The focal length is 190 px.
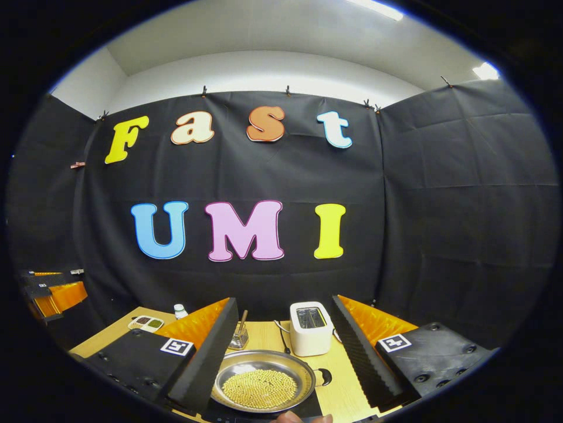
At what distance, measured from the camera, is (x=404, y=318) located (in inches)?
29.55

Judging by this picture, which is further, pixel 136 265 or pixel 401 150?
pixel 401 150

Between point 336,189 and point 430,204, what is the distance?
552mm

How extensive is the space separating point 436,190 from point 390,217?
354 millimetres

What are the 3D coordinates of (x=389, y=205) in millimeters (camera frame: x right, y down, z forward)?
(669, -47, 1044)

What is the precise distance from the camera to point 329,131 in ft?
3.50

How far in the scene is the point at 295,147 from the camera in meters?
1.02

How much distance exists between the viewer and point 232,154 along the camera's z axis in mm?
964

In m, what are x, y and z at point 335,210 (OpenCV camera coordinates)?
(0.297, -0.006, 1.006)

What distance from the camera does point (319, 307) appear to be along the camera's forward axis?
0.62 meters

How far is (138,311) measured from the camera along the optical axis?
678 mm

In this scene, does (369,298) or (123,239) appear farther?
(369,298)

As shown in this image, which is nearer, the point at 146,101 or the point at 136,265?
the point at 136,265

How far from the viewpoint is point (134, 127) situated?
2.681 feet

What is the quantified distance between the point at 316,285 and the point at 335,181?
662 mm

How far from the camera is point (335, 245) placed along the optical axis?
98.6 cm

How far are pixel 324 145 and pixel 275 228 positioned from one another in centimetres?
62.1

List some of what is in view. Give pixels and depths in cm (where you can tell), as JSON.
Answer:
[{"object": "stick", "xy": [244, 318], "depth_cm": 61.3}, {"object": "divided snack dish", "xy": [146, 322], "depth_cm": 57.5}, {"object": "steel pot", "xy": [263, 388]}, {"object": "black induction cooktop", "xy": [310, 406]}, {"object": "white toaster", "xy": [309, 328], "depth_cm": 48.2}]
